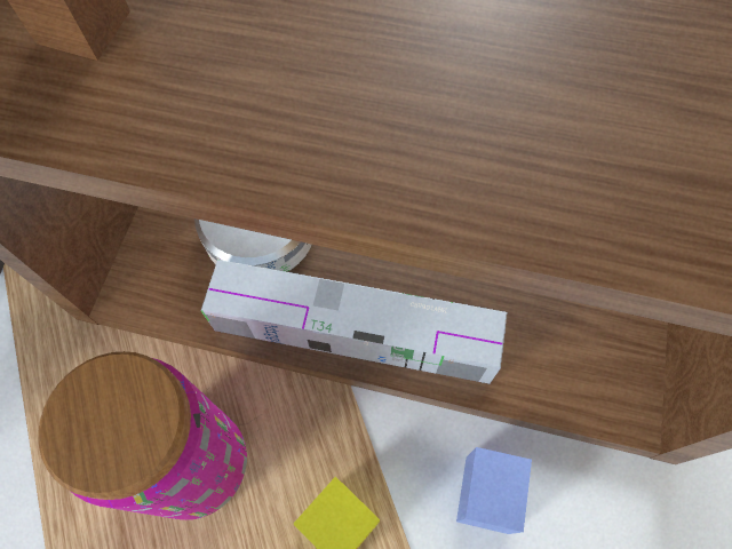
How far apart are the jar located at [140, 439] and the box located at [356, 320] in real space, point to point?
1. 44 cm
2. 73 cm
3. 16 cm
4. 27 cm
3

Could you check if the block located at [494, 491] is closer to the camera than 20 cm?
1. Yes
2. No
2

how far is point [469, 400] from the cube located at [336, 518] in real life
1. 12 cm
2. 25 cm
1

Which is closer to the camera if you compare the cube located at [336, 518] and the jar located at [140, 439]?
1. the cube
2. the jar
2

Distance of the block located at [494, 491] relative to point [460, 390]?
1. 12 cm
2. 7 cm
2

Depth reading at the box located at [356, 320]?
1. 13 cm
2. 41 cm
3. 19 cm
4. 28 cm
2

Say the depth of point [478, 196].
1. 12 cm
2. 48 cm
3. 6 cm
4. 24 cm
4

